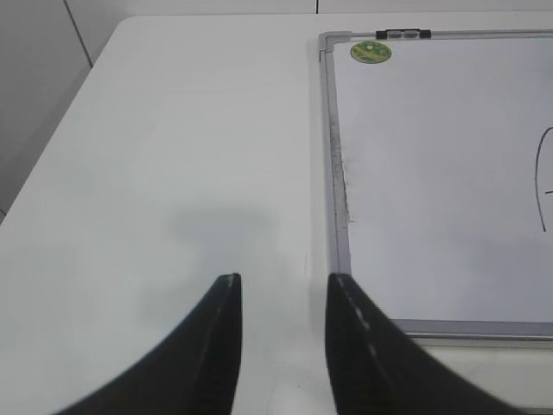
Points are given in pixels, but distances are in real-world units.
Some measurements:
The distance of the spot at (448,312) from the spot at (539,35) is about 47.4 centimeters.
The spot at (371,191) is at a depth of 42.4 centimeters.
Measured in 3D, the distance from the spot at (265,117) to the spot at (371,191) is 16.6 centimeters.
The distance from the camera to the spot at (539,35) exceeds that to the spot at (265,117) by 9.0 centimeters.
